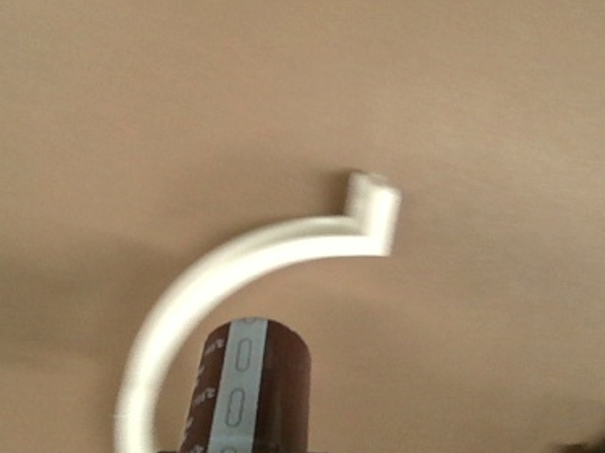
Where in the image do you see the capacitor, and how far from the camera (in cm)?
(241, 423), 13.4 cm

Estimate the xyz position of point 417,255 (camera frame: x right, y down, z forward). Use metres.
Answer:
(0.046, 0.012, 0.254)

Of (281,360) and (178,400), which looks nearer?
(281,360)

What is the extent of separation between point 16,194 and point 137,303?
2.31 inches

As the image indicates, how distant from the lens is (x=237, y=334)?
0.520 ft

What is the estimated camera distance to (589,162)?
0.856 feet

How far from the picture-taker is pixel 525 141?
254 millimetres

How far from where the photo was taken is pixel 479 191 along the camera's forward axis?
25.4 cm

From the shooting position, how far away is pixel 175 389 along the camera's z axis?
0.802 ft

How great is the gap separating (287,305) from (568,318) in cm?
12.5

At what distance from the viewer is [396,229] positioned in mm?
250

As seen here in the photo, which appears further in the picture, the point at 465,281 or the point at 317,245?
the point at 465,281

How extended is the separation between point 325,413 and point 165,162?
4.81 inches

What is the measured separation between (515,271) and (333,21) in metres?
0.125

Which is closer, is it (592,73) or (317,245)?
(317,245)

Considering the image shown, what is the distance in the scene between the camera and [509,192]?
0.842ft

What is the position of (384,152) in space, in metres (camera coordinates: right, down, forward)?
(0.031, -0.028, 0.244)

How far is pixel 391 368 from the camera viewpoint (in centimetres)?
26.1
